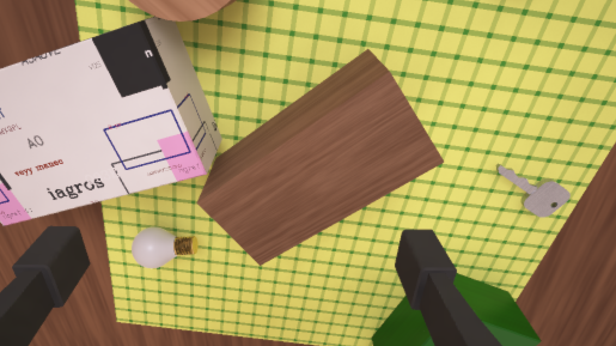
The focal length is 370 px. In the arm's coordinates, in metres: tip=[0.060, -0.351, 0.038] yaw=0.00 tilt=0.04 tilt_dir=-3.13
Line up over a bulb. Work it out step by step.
Bulb: at (160, 247)
Where the gripper would land: (258, 162)
Offset right in the image ≈ -0.064 m
Offset up in the image ≈ -0.074 m
Image right, in the arm's axes = (cos(yaw), sin(yaw)) = (cos(0.00), sin(0.00)) = (1.000, 0.000)
Image up, in the arm's axes = (-sin(yaw), cos(yaw)) = (0.000, 1.000)
Move = offset right × image right + offset up × image up = -0.064 × (1.000, 0.000) + (-0.074) × (0.000, 1.000) = (-0.064, -0.074) m
Goal = tip + move = (0.060, -0.351) + (-0.064, -0.074) = (-0.004, -0.425) m
Length of the move = √((-0.064)² + (-0.074)²) = 0.098 m
Lined up before the move (within 0.02 m)? 0.098 ≥ 0.02, so no
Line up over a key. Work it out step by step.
Key: at (538, 193)
Where the gripper would land: (258, 162)
Offset right in the image ≈ 0.160 m
Offset up in the image ≈ -0.038 m
Image right, in the arm's axes = (cos(yaw), sin(yaw)) = (cos(0.00), sin(0.00)) = (1.000, 0.000)
Image up, in the arm's axes = (-sin(yaw), cos(yaw)) = (0.000, 1.000)
Move = offset right × image right + offset up × image up = 0.160 × (1.000, 0.000) + (-0.038) × (0.000, 1.000) = (0.160, -0.038) m
Goal = tip + move = (0.060, -0.351) + (0.160, -0.038) = (0.220, -0.389) m
Length of the move = √(0.160² + (-0.038)²) = 0.164 m
Lined up before the move (within 0.02 m)? 0.164 ≥ 0.02, so no
